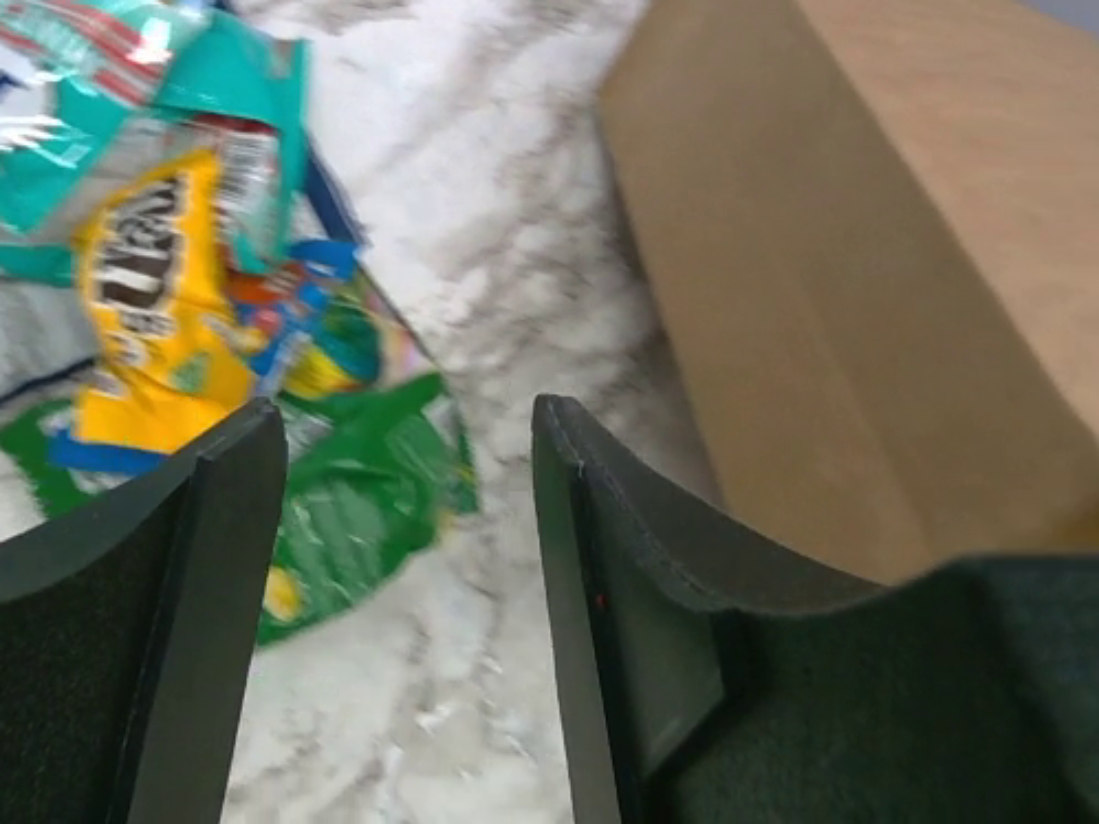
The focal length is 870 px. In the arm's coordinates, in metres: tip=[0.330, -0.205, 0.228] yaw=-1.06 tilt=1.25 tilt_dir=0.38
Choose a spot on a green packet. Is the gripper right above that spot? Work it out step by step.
Green packet: pixel (379, 459)
Spot straight below the gripper: (224, 530)
Offset right in the picture ≈ 0.048 m
Offset up in the picture ≈ 0.022 m
Picture right, in the arm's axes = (cos(yaw), sin(yaw)) = (cos(-1.06), sin(-1.06)) = (0.489, -0.872)
Picture up, in the arm's axes = (-sin(yaw), cos(yaw)) = (0.872, 0.489)
Move = offset right × picture right + offset up × picture up = 0.048 × (0.489, -0.872) + 0.022 × (0.872, 0.489) = (0.043, -0.031) m
Target = tip + move = (0.330, -0.205) + (0.043, -0.031) = (0.373, -0.236) m
Distance to move = √(0.043² + (-0.031)²) = 0.053 m
Lined up (within 0.02 m)? 0.053 ≥ 0.02, so no
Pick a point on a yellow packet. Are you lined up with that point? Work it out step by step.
Yellow packet: pixel (148, 272)
Spot straight below the gripper: (224, 530)
Offset right in the picture ≈ -0.041 m
Offset up in the picture ≈ 0.070 m
Picture right, in the arm's axes = (cos(yaw), sin(yaw)) = (cos(-1.06), sin(-1.06)) = (0.489, -0.872)
Picture up, in the arm's axes = (-sin(yaw), cos(yaw)) = (0.872, 0.489)
Move = offset right × picture right + offset up × picture up = -0.041 × (0.489, -0.872) + 0.070 × (0.872, 0.489) = (0.041, 0.070) m
Target = tip + move = (0.330, -0.205) + (0.041, 0.070) = (0.371, -0.135) m
Distance to move = √(0.041² + 0.070²) = 0.081 m
Lined up (within 0.02 m)? 0.081 ≥ 0.02, so no
